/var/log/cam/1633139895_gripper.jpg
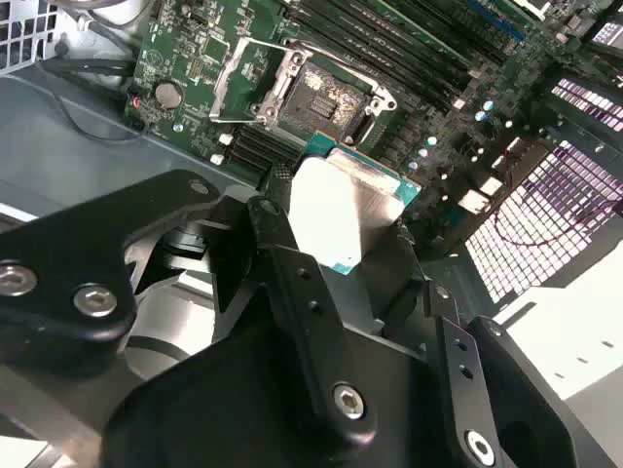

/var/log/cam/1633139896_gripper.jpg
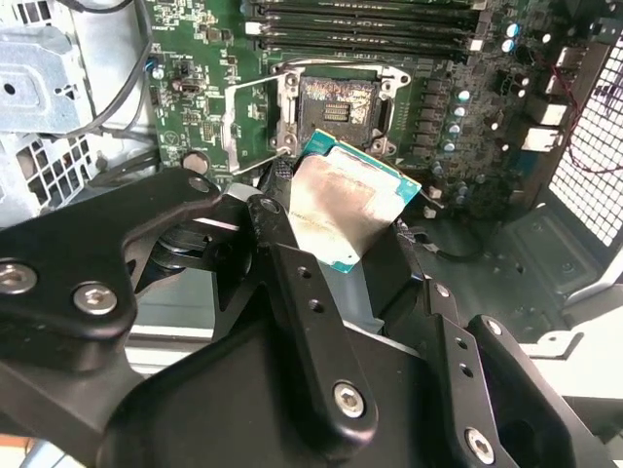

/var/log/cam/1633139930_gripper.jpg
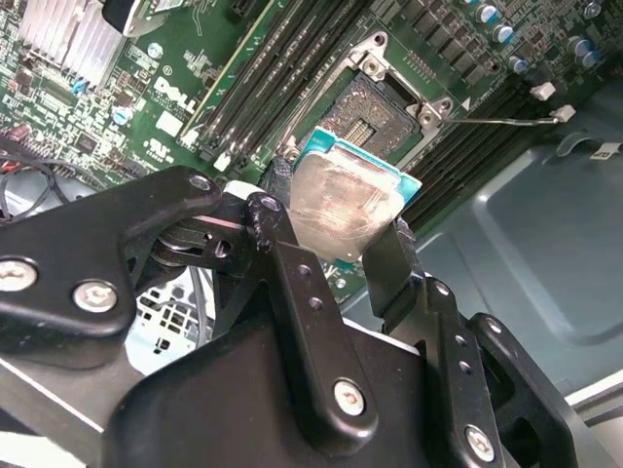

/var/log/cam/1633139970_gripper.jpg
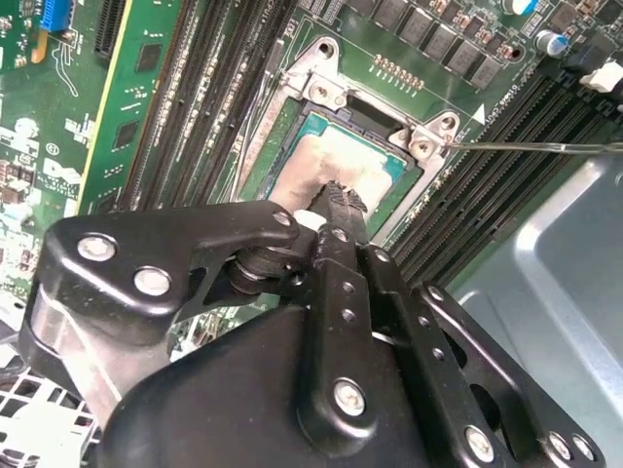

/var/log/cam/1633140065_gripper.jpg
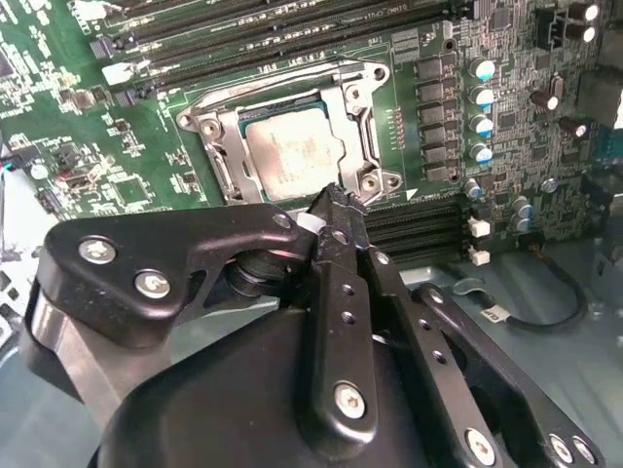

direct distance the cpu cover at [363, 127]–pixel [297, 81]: 4 centimetres.
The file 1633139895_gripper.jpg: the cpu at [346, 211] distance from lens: 15 centimetres.
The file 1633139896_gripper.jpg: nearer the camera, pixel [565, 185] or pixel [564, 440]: Pixel [564, 440].
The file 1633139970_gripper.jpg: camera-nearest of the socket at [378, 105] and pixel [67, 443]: The socket at [378, 105].
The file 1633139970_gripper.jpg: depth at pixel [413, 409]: 8 centimetres.
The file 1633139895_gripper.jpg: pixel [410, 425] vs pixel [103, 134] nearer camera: Pixel [410, 425].
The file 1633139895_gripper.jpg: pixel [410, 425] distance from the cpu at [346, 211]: 9 centimetres.
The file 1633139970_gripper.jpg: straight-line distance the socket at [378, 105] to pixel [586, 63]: 7 centimetres.
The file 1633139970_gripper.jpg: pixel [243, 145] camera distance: 16 centimetres.
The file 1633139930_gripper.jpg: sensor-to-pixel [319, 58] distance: 21 centimetres.
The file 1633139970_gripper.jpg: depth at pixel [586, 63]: 12 centimetres.
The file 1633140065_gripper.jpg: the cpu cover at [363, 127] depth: 18 centimetres.
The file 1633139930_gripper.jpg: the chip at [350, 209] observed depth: 14 centimetres.
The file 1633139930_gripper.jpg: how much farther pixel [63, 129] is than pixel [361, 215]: 9 centimetres.
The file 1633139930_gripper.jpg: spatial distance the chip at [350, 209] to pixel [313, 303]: 7 centimetres.
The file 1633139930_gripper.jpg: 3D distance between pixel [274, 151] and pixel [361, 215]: 12 centimetres.
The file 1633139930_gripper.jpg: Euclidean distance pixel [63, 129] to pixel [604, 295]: 31 centimetres.
